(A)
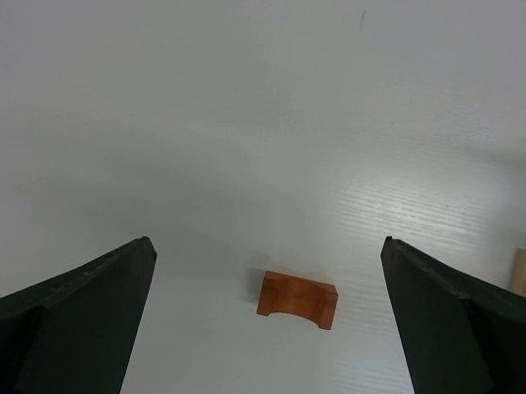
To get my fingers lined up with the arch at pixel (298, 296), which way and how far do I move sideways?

right 2 centimetres

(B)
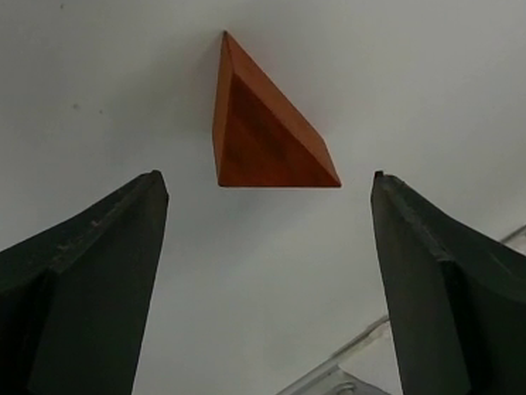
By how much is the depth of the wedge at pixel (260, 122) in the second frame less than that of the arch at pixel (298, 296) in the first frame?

14 centimetres

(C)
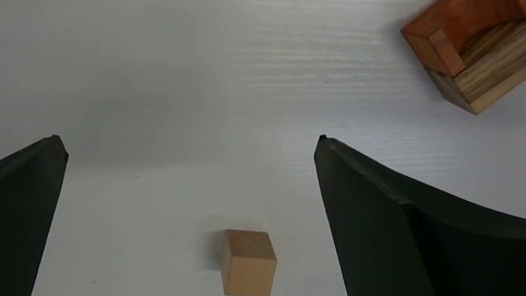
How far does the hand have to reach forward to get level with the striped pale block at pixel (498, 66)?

8 centimetres

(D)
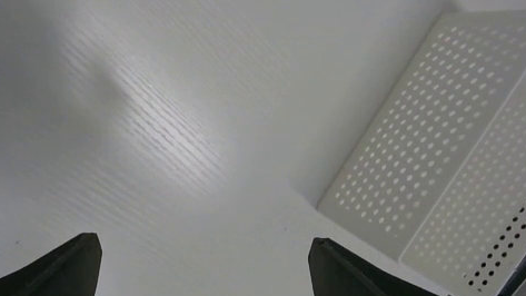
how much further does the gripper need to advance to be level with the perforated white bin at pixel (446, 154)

13 centimetres

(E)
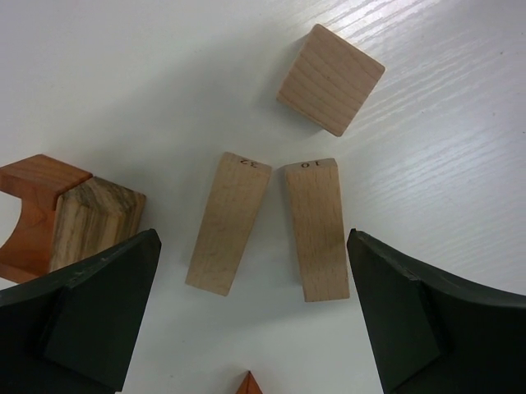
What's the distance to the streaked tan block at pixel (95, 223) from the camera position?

15 centimetres

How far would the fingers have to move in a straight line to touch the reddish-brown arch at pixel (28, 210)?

12 centimetres

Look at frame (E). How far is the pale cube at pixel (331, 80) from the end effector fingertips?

8 centimetres

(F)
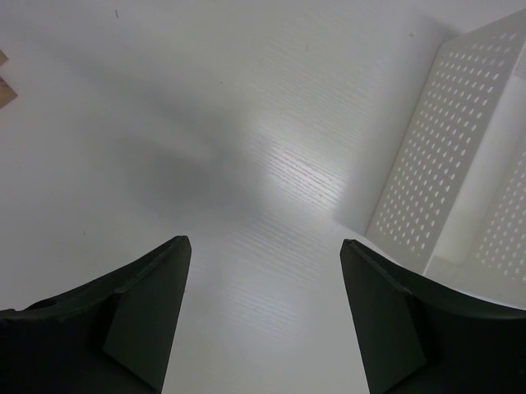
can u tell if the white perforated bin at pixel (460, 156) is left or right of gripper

right

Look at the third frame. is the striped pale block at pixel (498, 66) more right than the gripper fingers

yes

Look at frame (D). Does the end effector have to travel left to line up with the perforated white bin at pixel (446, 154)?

no

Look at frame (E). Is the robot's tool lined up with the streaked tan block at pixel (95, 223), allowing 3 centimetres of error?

no

